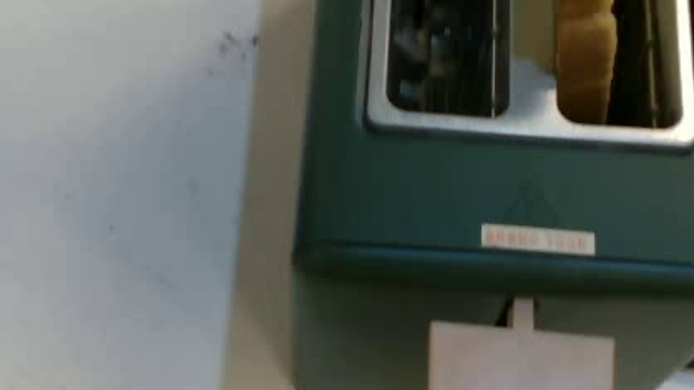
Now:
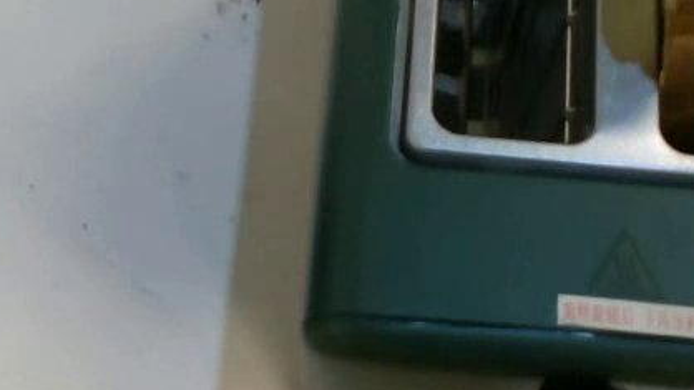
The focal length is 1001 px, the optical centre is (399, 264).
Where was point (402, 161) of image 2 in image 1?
[365, 133]
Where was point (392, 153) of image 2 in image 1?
[357, 128]
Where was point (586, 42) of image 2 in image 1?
[504, 47]
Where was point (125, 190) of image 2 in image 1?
[144, 199]
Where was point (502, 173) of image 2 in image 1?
[440, 139]
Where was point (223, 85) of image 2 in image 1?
[225, 112]
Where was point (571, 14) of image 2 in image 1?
[495, 29]
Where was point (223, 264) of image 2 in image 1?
[227, 259]
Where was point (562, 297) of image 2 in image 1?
[484, 226]
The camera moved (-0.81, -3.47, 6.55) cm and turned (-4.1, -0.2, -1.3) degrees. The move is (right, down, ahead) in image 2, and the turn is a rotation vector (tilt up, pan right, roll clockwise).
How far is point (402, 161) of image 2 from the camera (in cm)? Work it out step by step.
Same point in image 1: (365, 133)
Lens distortion: small
Without the rotation = (365, 133) rotated by (4.1, 0.2, 1.3) degrees = (372, 59)
Parallax in y = 59 - 161 = -102 px
Pixels from centre = 59 - 264 = -205 px
Depth = (focal length · move down - pixels from centre · move ahead) / parallax = (1001 · (-3.47) - (-205) · 6.55) / (-102) = (-3473.47 - (-1342.75)) / (-102) = -2130.72 / (-102) = 20.9 cm
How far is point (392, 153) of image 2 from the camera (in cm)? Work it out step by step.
Same point in image 1: (357, 128)
Lens distortion: small
Without the rotation = (357, 128) rotated by (4.1, 0.2, 1.3) degrees = (364, 53)
Parallax in y = 53 - 153 = -100 px
Pixels from centre = 53 - 264 = -211 px
Depth = (focal length · move down - pixels from centre · move ahead) / parallax = (1001 · (-3.47) - (-211) · 6.55) / (-100) = (-3473.47 - (-1382.05)) / (-100) = -2091.42 / (-100) = 20.9 cm
